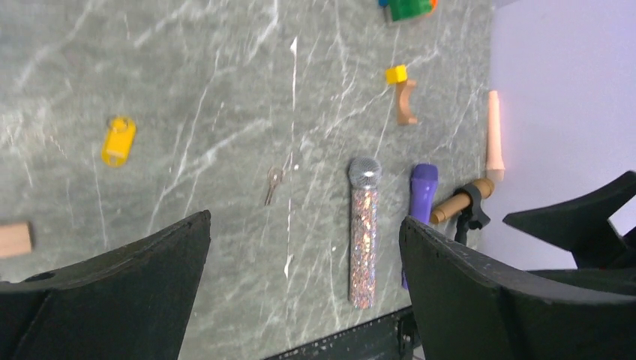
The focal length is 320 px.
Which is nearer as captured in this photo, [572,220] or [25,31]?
[25,31]

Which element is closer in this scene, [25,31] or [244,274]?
[25,31]

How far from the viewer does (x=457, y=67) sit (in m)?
0.714

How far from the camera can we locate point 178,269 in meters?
0.115

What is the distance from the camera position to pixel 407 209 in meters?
0.613

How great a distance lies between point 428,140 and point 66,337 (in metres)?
0.659

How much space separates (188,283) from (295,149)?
33.3 centimetres

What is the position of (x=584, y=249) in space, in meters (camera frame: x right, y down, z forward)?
(0.275, 0.069, 0.329)

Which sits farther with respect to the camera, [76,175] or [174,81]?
[174,81]

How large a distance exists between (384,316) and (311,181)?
11.77 inches

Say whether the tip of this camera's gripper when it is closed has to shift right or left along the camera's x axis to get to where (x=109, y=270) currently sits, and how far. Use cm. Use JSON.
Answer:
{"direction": "left", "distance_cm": 4.6}

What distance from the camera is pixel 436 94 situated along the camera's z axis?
666mm

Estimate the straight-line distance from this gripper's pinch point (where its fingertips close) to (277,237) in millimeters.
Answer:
292

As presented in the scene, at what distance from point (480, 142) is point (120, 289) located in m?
0.856

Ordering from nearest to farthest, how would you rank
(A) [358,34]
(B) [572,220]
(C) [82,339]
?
(C) [82,339], (B) [572,220], (A) [358,34]

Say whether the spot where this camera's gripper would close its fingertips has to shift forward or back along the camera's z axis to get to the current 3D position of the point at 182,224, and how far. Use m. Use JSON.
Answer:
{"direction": "back", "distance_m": 0.027}

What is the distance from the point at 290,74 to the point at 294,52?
0.032 meters

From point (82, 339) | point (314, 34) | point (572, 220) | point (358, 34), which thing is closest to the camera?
point (82, 339)

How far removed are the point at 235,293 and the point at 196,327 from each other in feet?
0.181

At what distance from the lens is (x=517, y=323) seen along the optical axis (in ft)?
0.201

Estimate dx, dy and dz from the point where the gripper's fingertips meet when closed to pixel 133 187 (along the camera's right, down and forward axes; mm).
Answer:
(-178, -12, 173)

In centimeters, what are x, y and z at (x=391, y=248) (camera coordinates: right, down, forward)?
(13.4, 12.1, 58.7)

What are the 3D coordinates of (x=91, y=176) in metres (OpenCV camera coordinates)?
(-0.211, -0.005, 0.300)

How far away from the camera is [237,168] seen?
0.392 meters

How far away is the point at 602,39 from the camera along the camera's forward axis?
68.0 centimetres

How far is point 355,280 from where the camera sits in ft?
1.635

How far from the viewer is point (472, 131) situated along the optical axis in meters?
0.772
